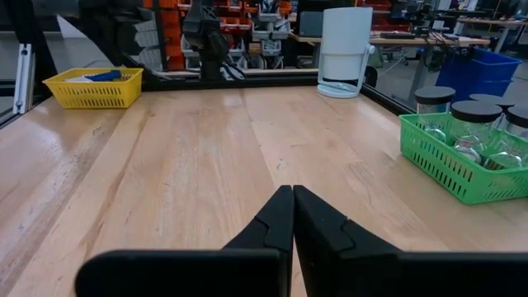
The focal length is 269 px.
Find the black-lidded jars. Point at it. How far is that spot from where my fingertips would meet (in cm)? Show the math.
Where the fingertips would meet: pixel (292, 195), depth ≈ 10.9 cm
Black-lidded jars: pixel (473, 111), depth ≈ 29.1 cm
Ahead = object depth - fingertip depth = 29.1 - 10.9 = 18.2 cm
Right of the fingertips ≈ 21.7 cm
Down from the fingertips ≈ -6.0 cm
Straight-line distance = √(ahead² + right² + down²) = √(18.2² + 21.7² + (-6.0)²) = 29.0 cm
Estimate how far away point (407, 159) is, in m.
0.394
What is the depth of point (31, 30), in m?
0.533
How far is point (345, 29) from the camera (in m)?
0.563
